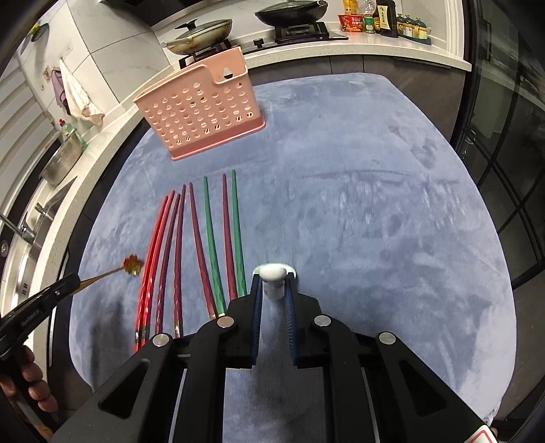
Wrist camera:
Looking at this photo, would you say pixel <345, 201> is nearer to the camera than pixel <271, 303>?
no
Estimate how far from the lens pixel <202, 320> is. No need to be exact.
19 centimeters
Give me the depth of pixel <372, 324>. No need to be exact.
15 centimeters
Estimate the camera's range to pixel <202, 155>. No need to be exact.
33 centimeters
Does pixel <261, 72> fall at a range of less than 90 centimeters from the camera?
yes
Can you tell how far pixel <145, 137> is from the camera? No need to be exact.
47 centimeters
